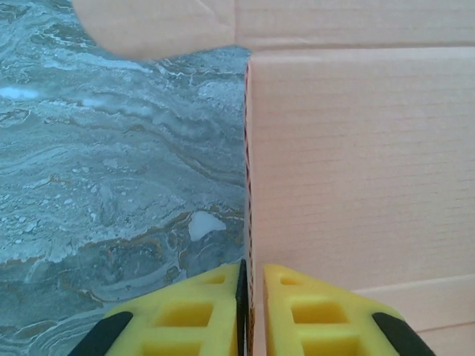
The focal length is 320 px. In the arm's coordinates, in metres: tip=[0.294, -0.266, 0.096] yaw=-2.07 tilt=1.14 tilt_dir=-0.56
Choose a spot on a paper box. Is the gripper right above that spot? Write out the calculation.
Paper box: at (374, 96)
Spot straight below the gripper: (231, 337)
Offset right in the image ≈ 0.030 m
Offset up in the image ≈ 0.041 m
Image right, in the arm's axes = (cos(yaw), sin(yaw)) = (cos(-2.07), sin(-2.07)) = (-0.479, -0.878)
Image up, in the arm's axes = (-sin(yaw), cos(yaw)) = (0.878, -0.479)
Move = offset right × image right + offset up × image up = 0.030 × (-0.479, -0.878) + 0.041 × (0.878, -0.479) = (0.022, -0.046) m
New position = tip + move = (0.294, -0.266) + (0.022, -0.046) = (0.316, -0.312) m
Length of the move = √(0.022² + (-0.046)²) = 0.051 m
Lined up (within 0.02 m)? 0.051 ≥ 0.02, so no
